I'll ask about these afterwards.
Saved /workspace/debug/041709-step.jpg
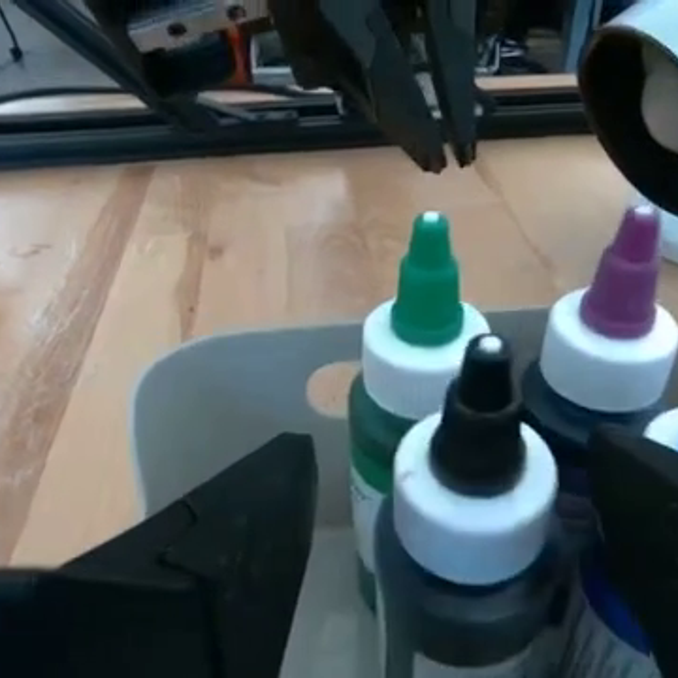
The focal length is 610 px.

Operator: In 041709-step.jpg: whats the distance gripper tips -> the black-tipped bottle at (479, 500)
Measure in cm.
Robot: 1.8 centimetres.
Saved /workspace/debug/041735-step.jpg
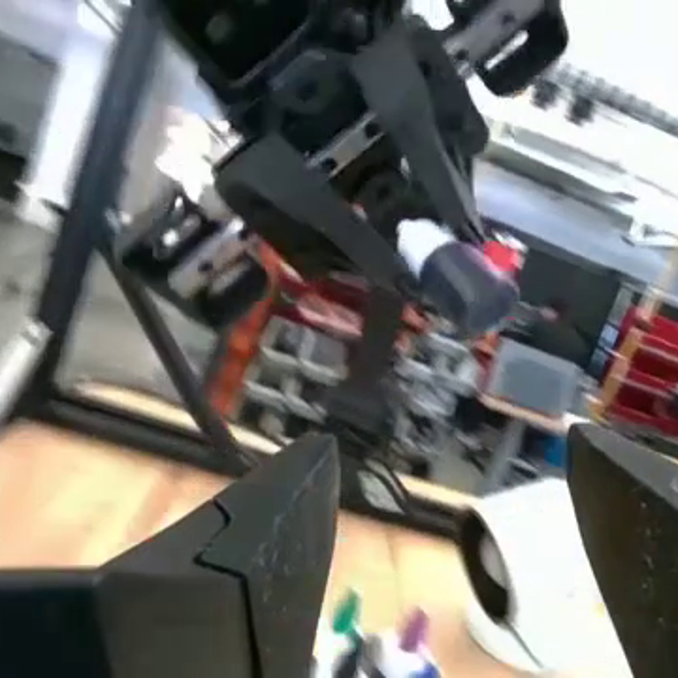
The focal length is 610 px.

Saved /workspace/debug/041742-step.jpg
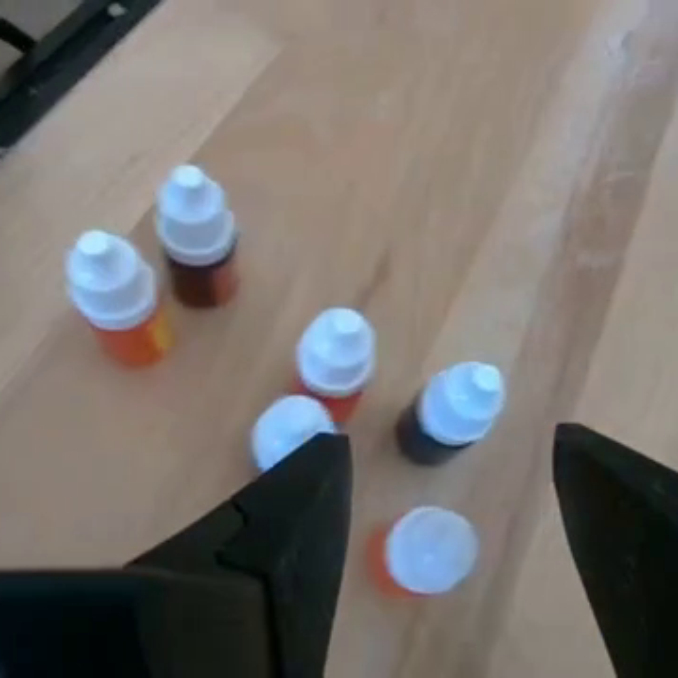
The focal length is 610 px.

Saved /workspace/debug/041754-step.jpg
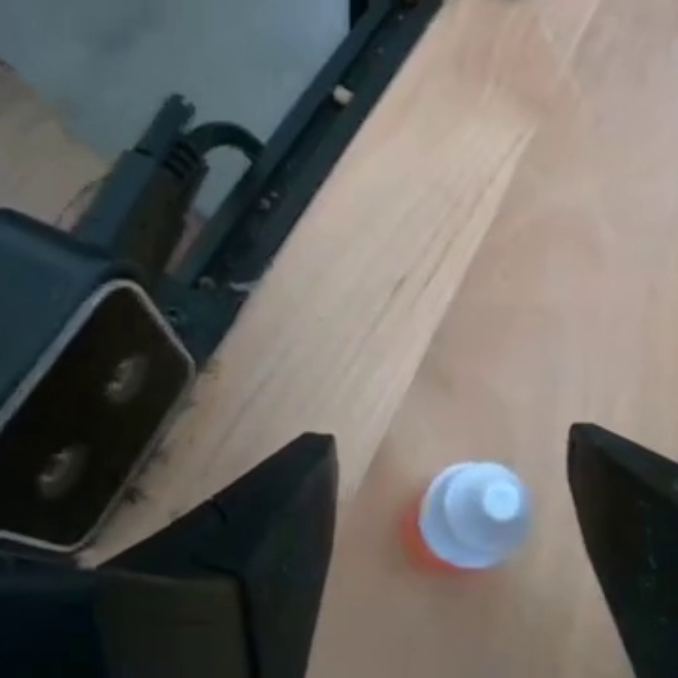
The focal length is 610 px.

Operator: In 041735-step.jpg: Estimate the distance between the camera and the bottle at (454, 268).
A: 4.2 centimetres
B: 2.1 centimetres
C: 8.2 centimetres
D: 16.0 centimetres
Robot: D
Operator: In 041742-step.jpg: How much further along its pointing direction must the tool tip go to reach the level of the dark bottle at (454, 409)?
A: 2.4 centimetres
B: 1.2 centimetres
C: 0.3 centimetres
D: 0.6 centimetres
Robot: A
